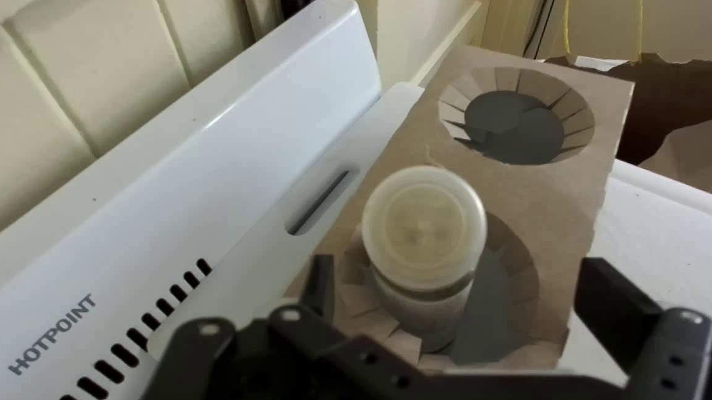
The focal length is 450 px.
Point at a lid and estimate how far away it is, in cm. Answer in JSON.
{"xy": [423, 214], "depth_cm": 16.5}
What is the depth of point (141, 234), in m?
0.253
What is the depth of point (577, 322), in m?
0.258
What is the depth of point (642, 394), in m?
0.079
